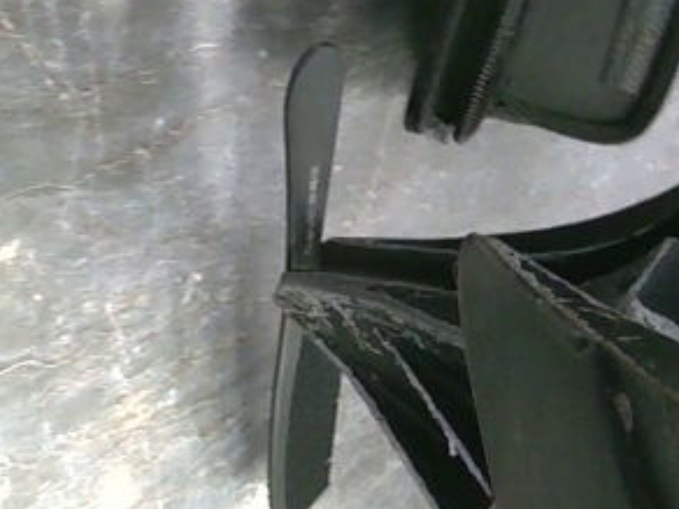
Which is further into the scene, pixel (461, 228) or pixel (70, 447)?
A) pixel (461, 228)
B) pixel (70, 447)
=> A
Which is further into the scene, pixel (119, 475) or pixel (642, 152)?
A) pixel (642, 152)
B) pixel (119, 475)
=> A
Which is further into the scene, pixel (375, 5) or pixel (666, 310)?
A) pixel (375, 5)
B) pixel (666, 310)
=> A
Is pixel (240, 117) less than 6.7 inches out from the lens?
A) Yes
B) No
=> B
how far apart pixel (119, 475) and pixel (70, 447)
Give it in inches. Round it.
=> 1 inch
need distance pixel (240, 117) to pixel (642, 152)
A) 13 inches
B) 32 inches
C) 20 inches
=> A
